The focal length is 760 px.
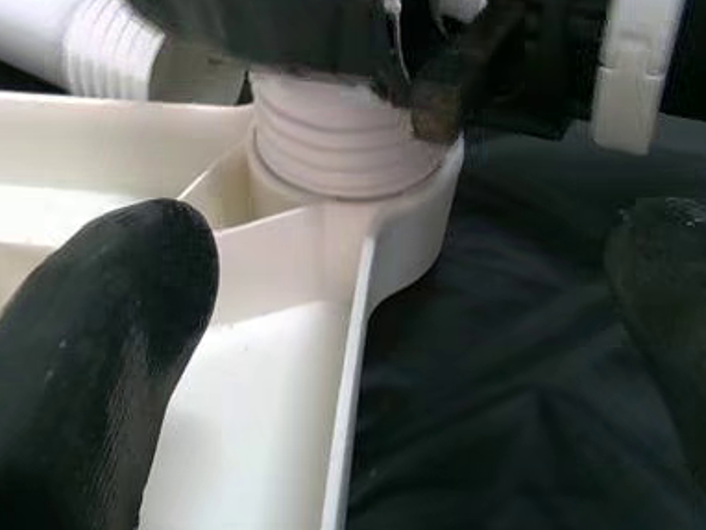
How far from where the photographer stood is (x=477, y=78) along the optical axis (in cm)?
11.7

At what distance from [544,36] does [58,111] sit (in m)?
0.129

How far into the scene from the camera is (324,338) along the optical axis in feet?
0.567

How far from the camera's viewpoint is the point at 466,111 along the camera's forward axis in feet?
0.389

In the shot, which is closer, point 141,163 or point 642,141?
point 642,141

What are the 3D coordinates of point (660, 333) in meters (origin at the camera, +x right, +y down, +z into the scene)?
(0.035, 0.008, 0.089)

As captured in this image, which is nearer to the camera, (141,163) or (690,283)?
(690,283)

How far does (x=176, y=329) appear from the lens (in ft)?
0.284

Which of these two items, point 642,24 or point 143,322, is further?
point 642,24

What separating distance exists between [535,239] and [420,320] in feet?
0.140

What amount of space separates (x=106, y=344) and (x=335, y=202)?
4.17 inches

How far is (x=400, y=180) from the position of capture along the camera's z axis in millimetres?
168

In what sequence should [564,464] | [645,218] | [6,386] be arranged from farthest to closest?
[564,464]
[645,218]
[6,386]

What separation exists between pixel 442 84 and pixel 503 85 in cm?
2.1

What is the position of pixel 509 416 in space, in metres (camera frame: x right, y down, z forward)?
(0.034, 0.033, 0.171)

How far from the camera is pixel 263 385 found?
0.541ft

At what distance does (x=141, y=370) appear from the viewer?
0.074 m

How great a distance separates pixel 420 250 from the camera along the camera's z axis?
0.618 ft

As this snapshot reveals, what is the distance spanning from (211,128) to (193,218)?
0.100 metres

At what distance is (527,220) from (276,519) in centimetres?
11.0

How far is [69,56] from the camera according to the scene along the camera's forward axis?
0.223 meters

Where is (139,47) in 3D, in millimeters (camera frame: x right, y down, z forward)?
(-60, -61, 206)

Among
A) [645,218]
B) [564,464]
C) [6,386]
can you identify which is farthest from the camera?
[564,464]
